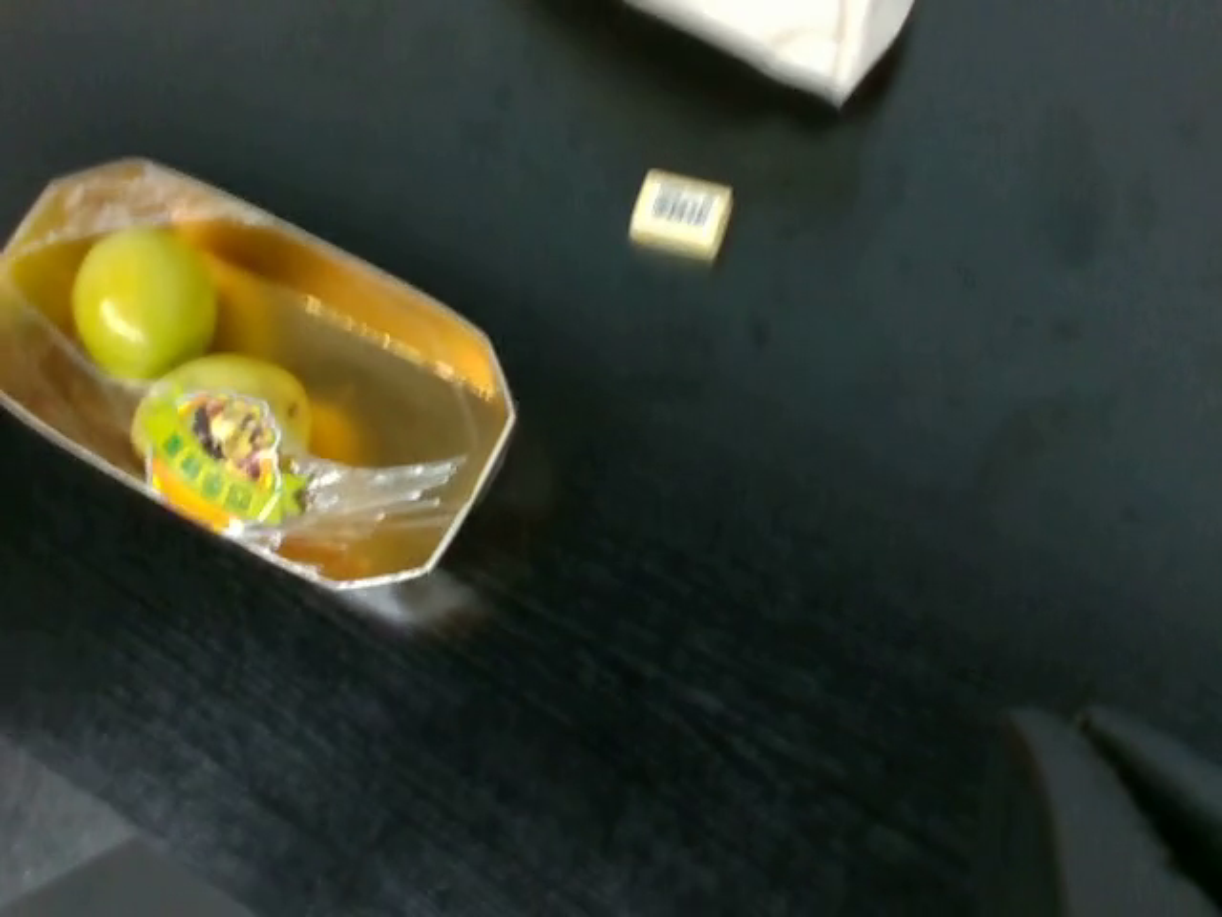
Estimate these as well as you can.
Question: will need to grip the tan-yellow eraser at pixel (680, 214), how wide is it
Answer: About 3.5 centimetres

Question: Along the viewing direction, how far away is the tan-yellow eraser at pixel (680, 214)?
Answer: About 43.8 centimetres

